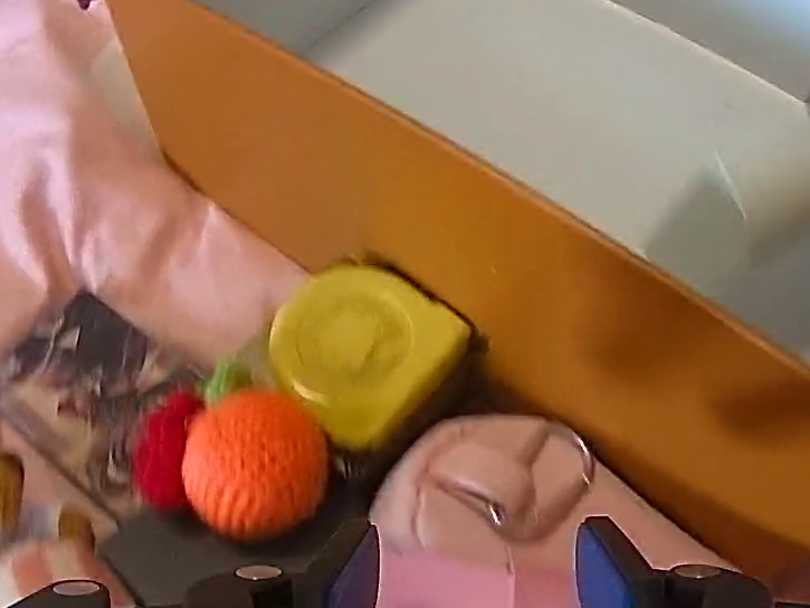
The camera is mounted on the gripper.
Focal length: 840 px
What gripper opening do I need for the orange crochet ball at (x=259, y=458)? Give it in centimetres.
Approximately 4.1 cm
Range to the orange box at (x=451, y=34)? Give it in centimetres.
Approximately 38.6 cm
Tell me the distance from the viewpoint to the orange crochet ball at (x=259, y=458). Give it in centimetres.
Approximately 21.9 cm
